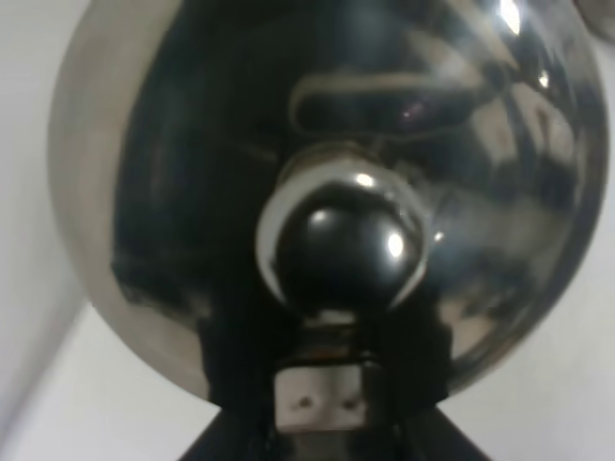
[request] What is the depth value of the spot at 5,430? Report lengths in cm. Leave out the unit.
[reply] 43.9
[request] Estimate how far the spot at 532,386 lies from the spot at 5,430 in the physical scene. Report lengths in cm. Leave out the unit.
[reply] 37.8
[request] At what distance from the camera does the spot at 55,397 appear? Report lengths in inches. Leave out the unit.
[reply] 16.3
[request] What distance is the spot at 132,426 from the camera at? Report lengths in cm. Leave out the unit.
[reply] 38.5
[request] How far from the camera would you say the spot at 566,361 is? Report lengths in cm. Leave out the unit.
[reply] 27.5
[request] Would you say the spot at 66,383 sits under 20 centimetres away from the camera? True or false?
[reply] False.
